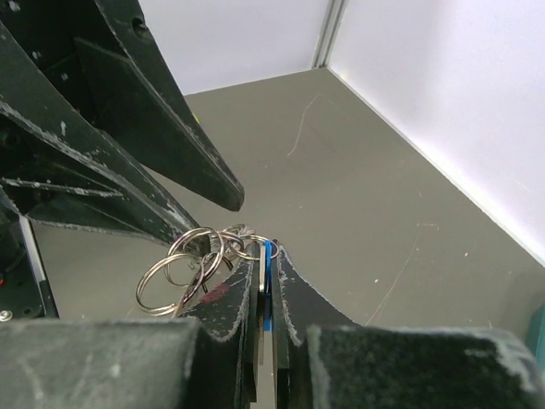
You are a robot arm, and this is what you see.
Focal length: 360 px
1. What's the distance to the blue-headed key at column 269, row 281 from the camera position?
10.7 cm
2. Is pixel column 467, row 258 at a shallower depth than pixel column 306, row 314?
no
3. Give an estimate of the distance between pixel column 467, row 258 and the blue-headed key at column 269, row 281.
60.5 cm
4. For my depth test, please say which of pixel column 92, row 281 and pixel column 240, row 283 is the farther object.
pixel column 92, row 281
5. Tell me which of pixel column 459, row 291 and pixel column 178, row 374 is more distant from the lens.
pixel column 459, row 291
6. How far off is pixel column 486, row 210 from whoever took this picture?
68.8 cm
